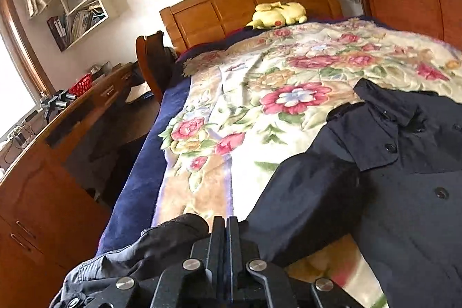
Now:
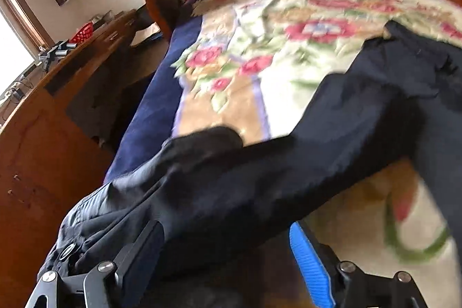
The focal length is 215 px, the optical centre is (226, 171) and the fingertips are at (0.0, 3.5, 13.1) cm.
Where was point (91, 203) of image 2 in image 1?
[89, 268]
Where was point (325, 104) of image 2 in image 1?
[276, 193]
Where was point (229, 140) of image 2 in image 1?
[194, 230]
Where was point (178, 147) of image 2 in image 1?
[153, 237]
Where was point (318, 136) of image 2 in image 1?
[265, 225]
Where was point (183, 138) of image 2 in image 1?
[157, 227]
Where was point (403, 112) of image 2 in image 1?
[350, 190]
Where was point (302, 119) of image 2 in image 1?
[255, 208]
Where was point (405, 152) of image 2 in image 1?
[347, 230]
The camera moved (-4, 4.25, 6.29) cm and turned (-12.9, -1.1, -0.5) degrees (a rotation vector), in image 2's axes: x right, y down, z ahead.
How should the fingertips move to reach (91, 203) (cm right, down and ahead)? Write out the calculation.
Same point in image 1: (89, 268)
Lens distortion: too large to triangulate
Estimated depth ≈ 18.3 cm
Right of the camera ≈ -13.5 cm
Down from the camera ≈ 3.2 cm
From the fingertips = (right, down, depth) - fingertips = (-13.5, 3.2, 18.3) - (0.0, 3.5, 13.1) = (-13.5, -0.3, 5.2) cm
Between the fingers? no
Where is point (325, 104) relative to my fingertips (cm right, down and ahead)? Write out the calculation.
Same point in image 1: (276, 193)
Lens distortion: too large to triangulate
Estimated depth ≈ 20.2 cm
Right of the camera ≈ 10.6 cm
Down from the camera ≈ -7.1 cm
From the fingertips = (right, down, depth) - fingertips = (10.6, -7.1, 20.2) - (0.0, 3.5, 13.1) = (10.6, -10.6, 7.1) cm
Between the fingers? no
